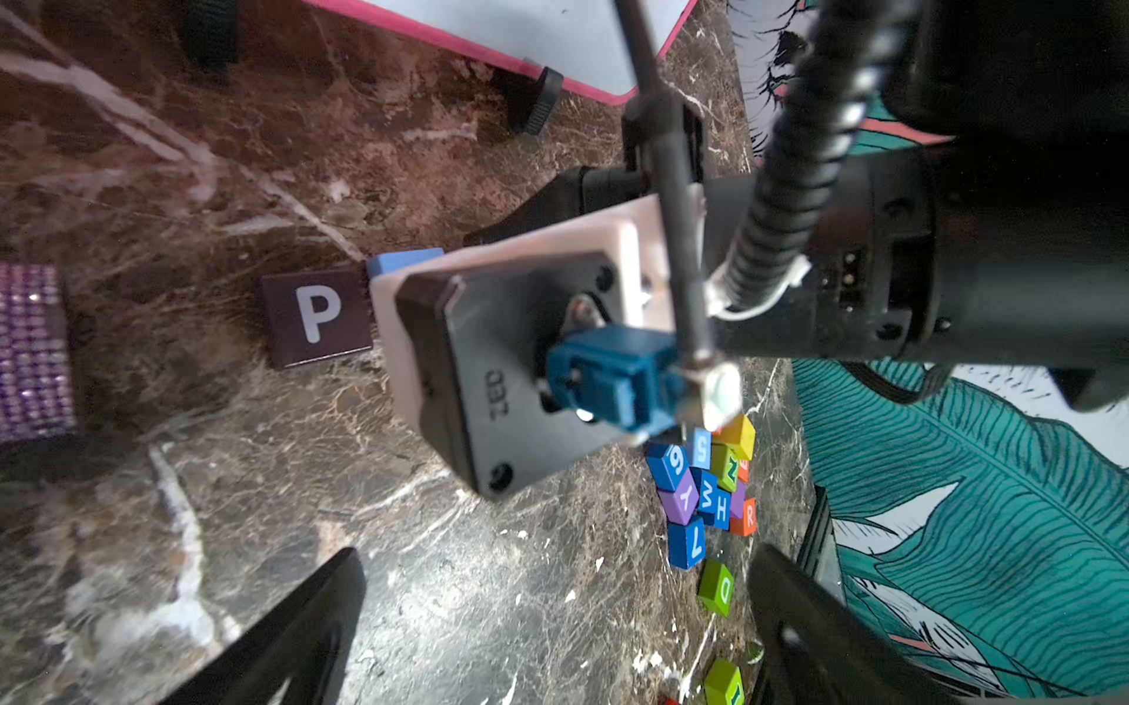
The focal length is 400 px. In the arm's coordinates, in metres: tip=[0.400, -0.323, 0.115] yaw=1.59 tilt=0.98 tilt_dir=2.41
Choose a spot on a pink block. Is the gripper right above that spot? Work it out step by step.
Pink block: pixel (680, 503)
Going straight down, the gripper lands at: (391, 508)
Error right in the picture ≈ 0.208 m
Error up in the picture ≈ -0.024 m
Picture right, in the arm's axes = (cos(yaw), sin(yaw)) = (cos(1.59), sin(1.59)) = (-0.019, 1.000)
Picture up, in the arm's axes = (-sin(yaw), cos(yaw)) = (-1.000, -0.019)
Move = error right * picture right + error up * picture up = 0.208 * (-0.019, 1.000) + (-0.024) * (-1.000, -0.019) = (0.020, 0.208) m
Target = tip + move = (0.400, -0.323) + (0.020, 0.208) = (0.420, -0.115) m
Length of the move = sqrt(0.020^2 + 0.208^2) = 0.209 m
Lined up (within 0.02 m)? 0.209 >= 0.02, so no
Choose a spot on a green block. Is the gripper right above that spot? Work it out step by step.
Green block: pixel (715, 591)
Going straight down, the gripper lands at: (391, 508)
Error right in the picture ≈ 0.268 m
Error up in the picture ≈ -0.097 m
Picture right, in the arm's axes = (cos(yaw), sin(yaw)) = (cos(1.59), sin(1.59)) = (-0.019, 1.000)
Picture up, in the arm's axes = (-sin(yaw), cos(yaw)) = (-1.000, -0.019)
Move = error right * picture right + error up * picture up = 0.268 * (-0.019, 1.000) + (-0.097) * (-1.000, -0.019) = (0.092, 0.270) m
Target = tip + move = (0.400, -0.323) + (0.092, 0.270) = (0.492, -0.053) m
Length of the move = sqrt(0.092^2 + 0.270^2) = 0.285 m
Lined up (within 0.02 m)? 0.285 >= 0.02, so no
